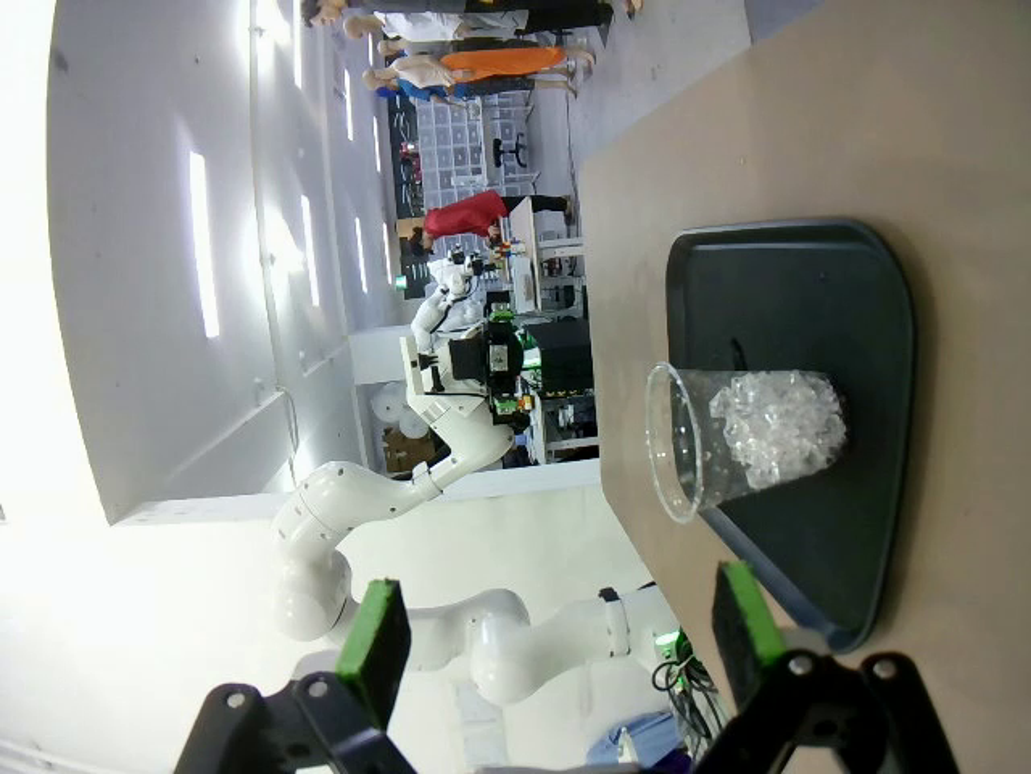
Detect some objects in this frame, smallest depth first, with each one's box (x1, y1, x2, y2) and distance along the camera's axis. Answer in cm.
1. clear plastic cup: [646, 363, 846, 524]; 28.5 cm
2. black tray: [667, 219, 915, 651]; 30.7 cm
3. blue cloth: [586, 713, 681, 768]; 210.5 cm

